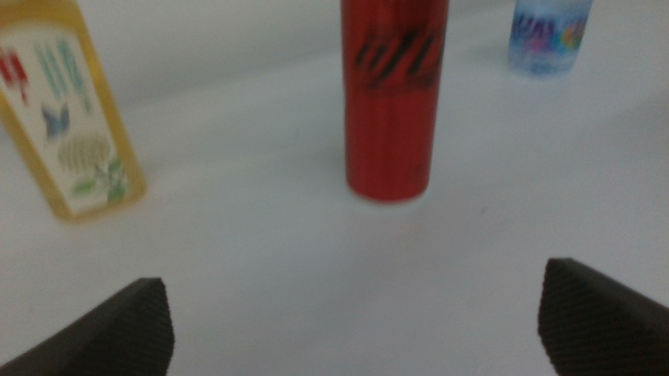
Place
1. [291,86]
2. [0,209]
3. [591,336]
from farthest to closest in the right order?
[291,86] > [0,209] > [591,336]

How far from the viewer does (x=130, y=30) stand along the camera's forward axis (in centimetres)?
45.9

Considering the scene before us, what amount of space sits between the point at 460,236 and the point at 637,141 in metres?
0.17

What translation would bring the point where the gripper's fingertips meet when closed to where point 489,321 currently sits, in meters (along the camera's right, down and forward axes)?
(0.073, 0.038, 0.125)

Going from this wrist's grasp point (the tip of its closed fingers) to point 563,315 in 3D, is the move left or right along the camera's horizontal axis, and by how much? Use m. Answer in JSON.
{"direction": "right", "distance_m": 0.047}

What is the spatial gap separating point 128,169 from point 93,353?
0.24 m

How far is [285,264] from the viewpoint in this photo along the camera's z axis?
0.28 m

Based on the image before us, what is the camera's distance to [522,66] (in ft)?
1.48

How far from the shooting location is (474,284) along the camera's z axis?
0.26 m

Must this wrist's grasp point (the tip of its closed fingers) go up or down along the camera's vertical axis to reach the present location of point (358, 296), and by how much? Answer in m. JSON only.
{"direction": "down", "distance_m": 0.030}

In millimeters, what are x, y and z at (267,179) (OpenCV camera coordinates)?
(-54, -9, 349)

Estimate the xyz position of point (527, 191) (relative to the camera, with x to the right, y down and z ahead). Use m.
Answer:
(0.126, 0.001, 0.320)

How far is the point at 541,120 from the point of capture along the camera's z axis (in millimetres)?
390

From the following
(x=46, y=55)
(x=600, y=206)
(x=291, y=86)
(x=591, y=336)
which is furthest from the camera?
(x=291, y=86)

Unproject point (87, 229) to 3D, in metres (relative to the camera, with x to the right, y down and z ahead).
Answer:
(-0.171, 0.026, 0.323)

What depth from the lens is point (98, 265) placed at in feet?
0.97

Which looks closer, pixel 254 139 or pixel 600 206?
pixel 600 206

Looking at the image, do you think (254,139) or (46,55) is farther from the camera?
(254,139)

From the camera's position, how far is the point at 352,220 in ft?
1.02

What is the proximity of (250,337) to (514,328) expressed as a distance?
134 millimetres

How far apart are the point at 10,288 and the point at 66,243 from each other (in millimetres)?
42

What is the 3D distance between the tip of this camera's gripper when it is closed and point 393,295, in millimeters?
147

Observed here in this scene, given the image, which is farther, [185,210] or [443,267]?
[185,210]

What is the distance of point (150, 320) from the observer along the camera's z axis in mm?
108

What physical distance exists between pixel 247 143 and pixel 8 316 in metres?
0.20

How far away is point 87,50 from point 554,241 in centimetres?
28.8

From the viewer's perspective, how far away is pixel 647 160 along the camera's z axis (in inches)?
13.31
